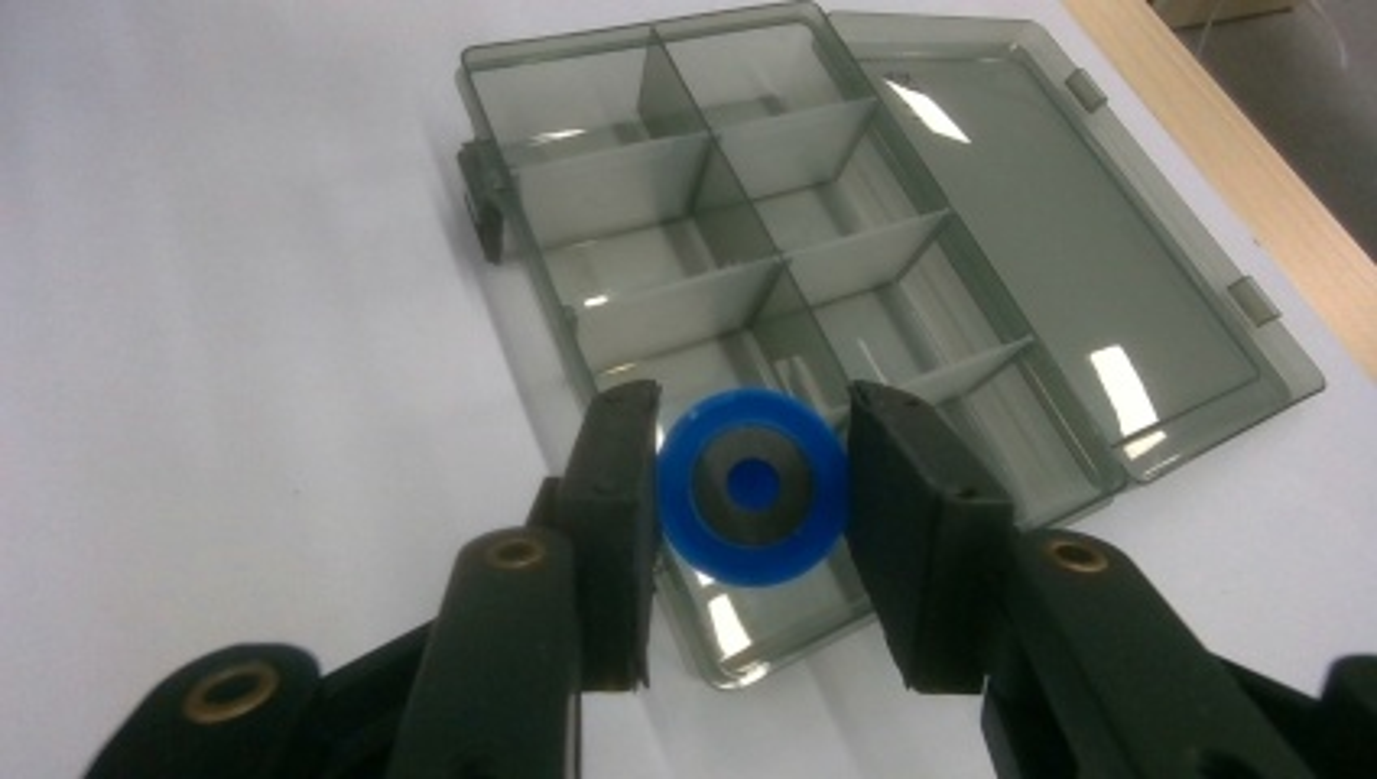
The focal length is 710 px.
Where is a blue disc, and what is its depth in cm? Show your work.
Location: (758, 413)
Endpoints: (751, 391), (751, 585)
Span in pixels = 585 - 391 = 194 px
Real span ≈ 2.4 cm
Depth = focal length × real span / span in pixels = 710 × 2.4 / 194 = 8.8 cm
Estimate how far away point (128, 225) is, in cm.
21.2
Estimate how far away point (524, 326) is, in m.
0.223
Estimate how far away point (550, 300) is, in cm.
18.4
